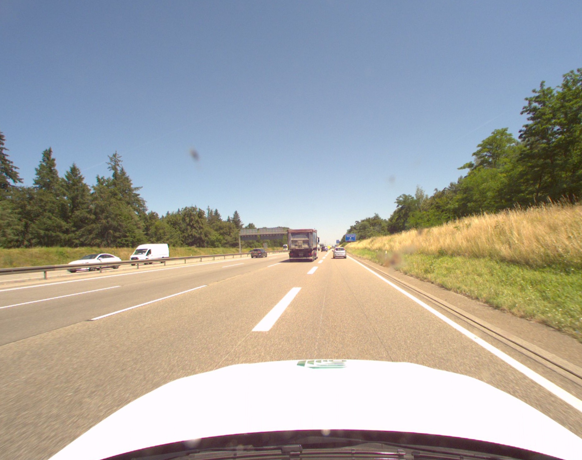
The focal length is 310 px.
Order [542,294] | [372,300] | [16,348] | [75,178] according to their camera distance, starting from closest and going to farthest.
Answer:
[16,348] → [542,294] → [372,300] → [75,178]

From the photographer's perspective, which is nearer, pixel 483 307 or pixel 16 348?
pixel 16 348

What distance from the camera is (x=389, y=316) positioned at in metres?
6.25

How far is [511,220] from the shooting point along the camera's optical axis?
39.1ft

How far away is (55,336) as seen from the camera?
5774 millimetres

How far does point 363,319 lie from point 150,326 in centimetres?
426

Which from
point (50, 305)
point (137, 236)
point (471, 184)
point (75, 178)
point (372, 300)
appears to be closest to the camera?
point (372, 300)

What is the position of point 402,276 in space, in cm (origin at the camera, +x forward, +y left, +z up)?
(1421, -544, -224)

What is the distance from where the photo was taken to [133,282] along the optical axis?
1498 centimetres

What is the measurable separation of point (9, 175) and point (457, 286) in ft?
365

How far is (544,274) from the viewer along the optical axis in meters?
7.06

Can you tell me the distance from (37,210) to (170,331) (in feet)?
314

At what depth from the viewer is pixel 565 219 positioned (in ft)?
28.2

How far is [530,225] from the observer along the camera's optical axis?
31.5ft

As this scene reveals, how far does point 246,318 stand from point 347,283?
21.7ft

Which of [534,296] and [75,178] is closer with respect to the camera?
[534,296]

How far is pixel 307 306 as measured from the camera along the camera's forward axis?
7.78 metres

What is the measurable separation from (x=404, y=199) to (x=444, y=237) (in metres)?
56.2

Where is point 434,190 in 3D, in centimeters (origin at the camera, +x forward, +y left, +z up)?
(7054, -3466, 931)

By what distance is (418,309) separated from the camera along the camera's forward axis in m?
6.84

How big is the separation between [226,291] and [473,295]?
25.9 feet

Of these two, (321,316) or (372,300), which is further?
(372,300)

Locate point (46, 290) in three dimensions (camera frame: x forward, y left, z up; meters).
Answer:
(12.93, 9.56, -2.39)
